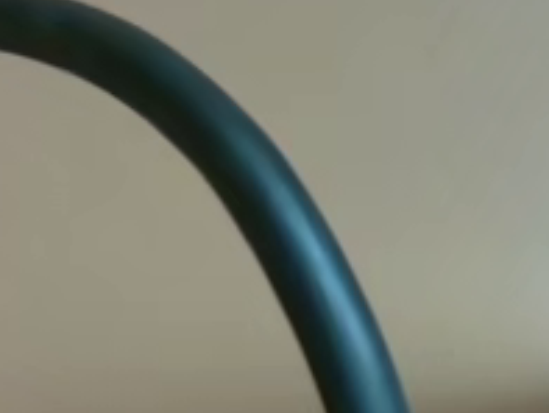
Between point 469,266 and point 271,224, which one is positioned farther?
point 469,266

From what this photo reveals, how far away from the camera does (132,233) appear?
1.772 ft

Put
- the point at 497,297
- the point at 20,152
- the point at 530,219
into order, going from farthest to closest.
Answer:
the point at 497,297, the point at 530,219, the point at 20,152

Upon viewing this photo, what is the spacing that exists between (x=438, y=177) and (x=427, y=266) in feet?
0.297

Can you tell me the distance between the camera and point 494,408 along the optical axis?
2.631 ft

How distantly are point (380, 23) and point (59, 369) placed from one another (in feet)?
1.115

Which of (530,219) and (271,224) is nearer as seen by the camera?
(271,224)

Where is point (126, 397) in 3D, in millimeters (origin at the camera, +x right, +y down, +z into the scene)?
(-107, 142, 685)

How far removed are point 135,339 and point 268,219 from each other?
561 millimetres

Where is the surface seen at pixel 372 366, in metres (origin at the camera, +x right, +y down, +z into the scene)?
(0.008, 0.014, 0.076)

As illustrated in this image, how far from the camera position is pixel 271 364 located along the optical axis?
678 mm

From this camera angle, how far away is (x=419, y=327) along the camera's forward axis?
670 mm

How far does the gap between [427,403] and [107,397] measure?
271mm

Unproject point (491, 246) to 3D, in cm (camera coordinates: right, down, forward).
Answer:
(14.7, 2.7, 60.2)

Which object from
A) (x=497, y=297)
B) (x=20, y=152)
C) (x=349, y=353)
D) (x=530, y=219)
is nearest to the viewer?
(x=349, y=353)

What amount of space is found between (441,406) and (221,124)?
2.411ft

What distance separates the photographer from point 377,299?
634mm

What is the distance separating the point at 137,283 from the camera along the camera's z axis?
1.891 ft

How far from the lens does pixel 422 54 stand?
46.5 cm

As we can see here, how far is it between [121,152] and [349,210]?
0.462 feet

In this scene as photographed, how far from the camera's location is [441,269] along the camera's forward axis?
614 mm

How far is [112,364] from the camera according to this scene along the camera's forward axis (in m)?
0.644
